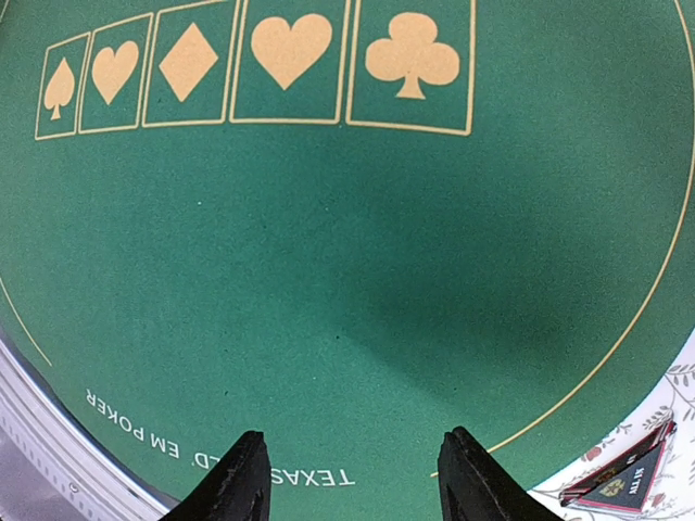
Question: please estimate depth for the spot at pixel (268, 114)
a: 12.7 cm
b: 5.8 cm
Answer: a

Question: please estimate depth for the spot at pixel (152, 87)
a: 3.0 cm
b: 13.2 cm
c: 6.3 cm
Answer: b

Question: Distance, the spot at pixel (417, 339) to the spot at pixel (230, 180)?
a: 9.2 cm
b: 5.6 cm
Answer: a

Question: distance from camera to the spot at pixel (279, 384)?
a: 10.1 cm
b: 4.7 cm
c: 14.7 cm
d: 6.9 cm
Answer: c

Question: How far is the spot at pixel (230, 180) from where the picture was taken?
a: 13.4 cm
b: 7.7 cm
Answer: a

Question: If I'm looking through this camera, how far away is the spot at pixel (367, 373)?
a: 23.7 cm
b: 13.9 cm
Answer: b

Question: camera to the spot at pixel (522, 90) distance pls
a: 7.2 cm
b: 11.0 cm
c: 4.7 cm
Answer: b

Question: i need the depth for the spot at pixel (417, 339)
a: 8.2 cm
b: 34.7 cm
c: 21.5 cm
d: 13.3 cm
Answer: d

